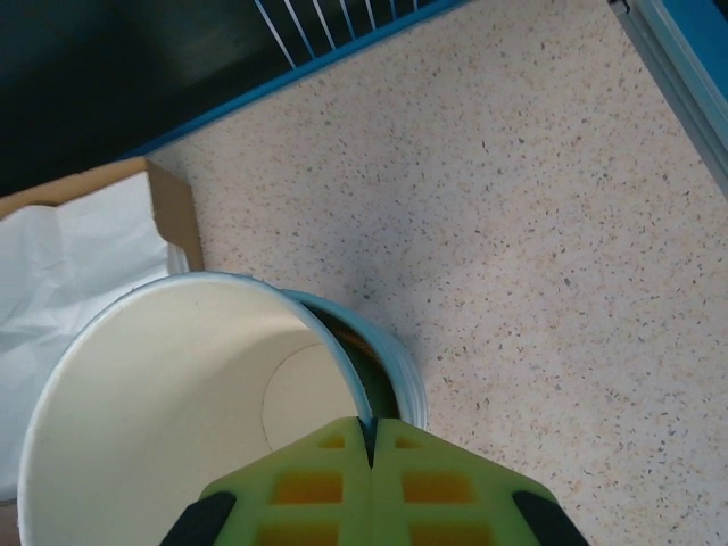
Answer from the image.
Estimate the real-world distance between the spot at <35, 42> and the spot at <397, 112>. 241 mm
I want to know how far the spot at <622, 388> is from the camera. 280 mm
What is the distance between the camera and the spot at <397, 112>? 339 mm
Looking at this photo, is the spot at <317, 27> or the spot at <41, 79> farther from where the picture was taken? the spot at <317, 27>
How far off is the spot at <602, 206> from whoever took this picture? 300 mm
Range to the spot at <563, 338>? 291 mm
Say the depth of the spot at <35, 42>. 277 mm
